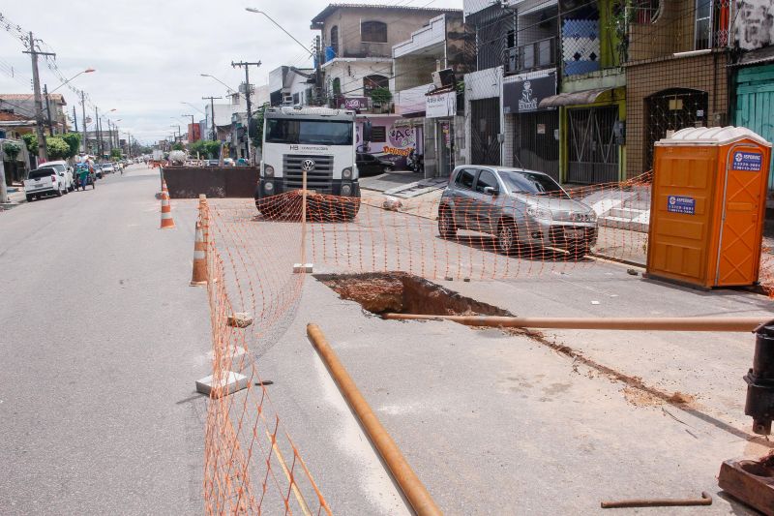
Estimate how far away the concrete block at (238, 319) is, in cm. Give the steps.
Endpoints: (227, 320), (253, 320)
Physical span ≈ 27.4 cm
Span in the image = 253 - 227 = 26 px
Focal length ≈ 690 px
Distance = focal length · physical span / span in the image = 690 · 27.4 / 26 = 727.2 cm
